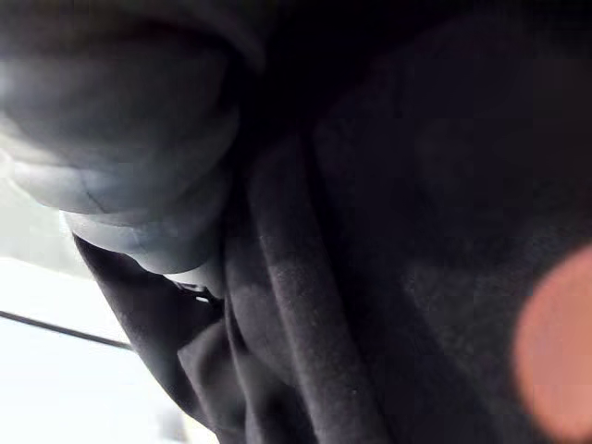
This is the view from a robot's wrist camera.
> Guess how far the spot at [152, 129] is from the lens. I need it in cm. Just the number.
6.6
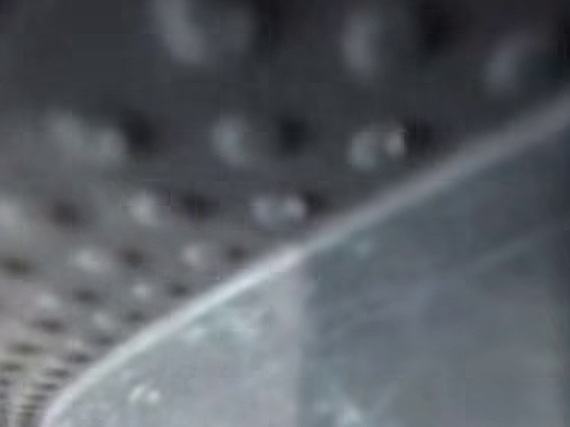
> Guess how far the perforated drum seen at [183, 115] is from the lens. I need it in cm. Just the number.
4.4
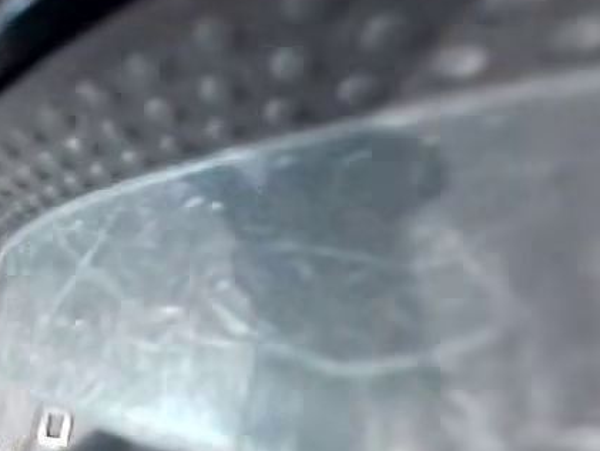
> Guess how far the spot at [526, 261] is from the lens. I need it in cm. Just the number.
6.5
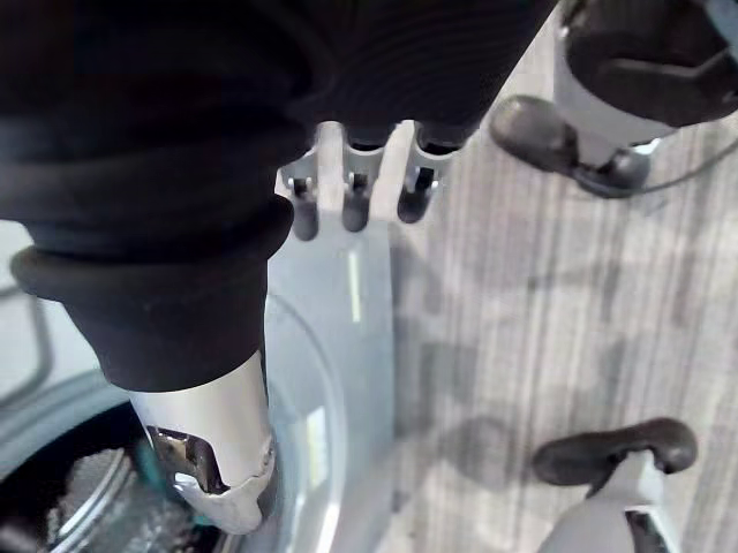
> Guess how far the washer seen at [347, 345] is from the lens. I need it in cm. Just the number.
47.5
